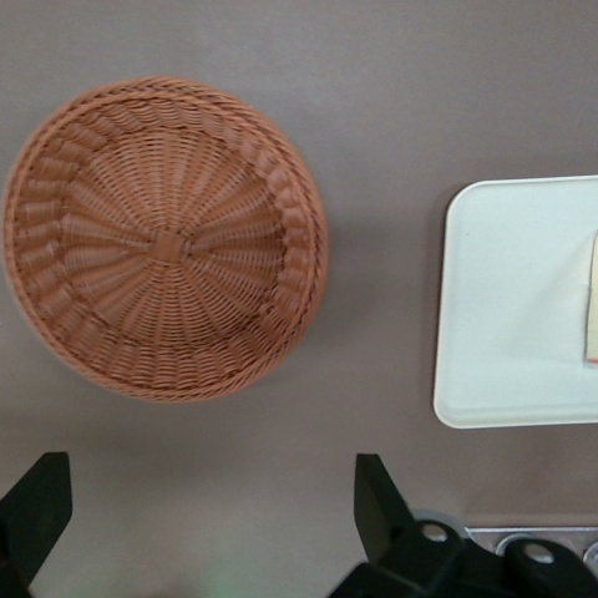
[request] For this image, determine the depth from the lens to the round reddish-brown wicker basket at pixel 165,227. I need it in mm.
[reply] Approximately 466 millimeters.
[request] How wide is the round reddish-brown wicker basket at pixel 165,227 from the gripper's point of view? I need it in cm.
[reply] Approximately 29 centimeters.
